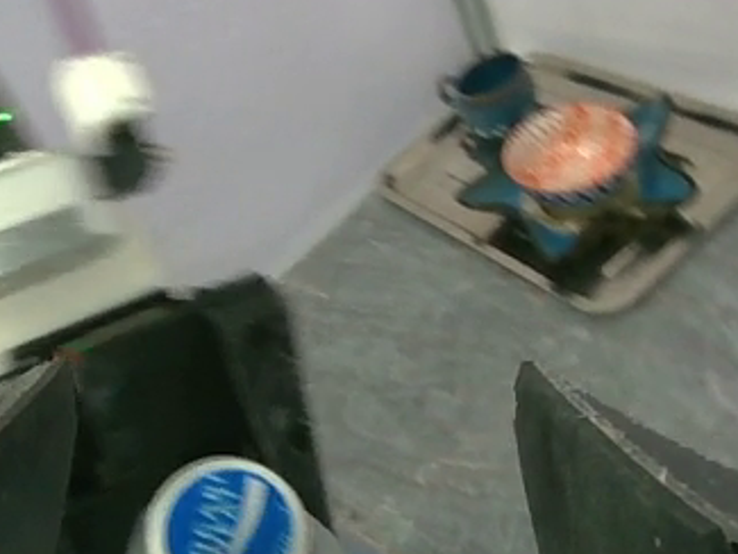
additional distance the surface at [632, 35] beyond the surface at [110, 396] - 68.3 centimeters
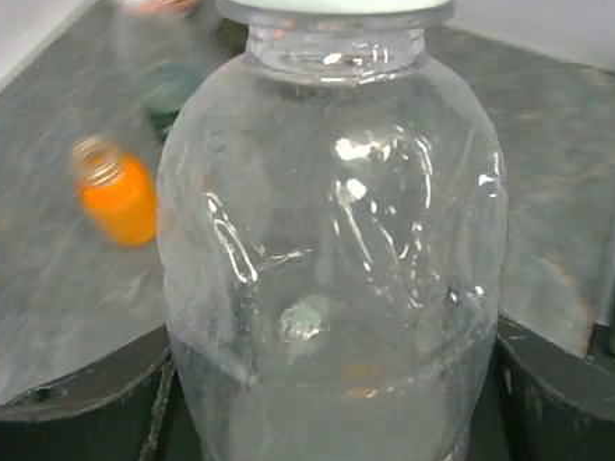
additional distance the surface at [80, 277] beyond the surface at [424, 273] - 47.0 centimeters
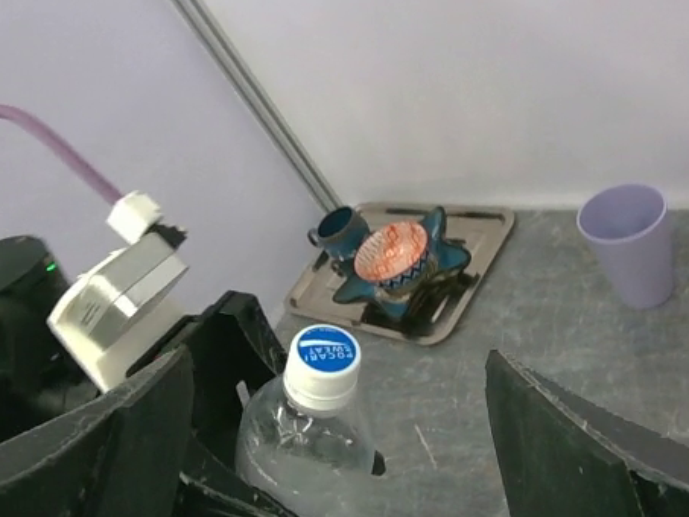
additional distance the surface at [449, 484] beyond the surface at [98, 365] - 37.7 centimeters
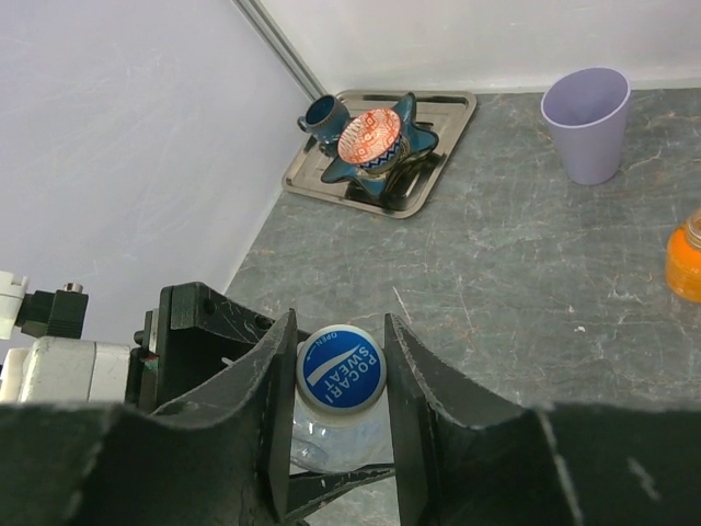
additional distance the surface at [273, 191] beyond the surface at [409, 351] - 80.3 centimeters
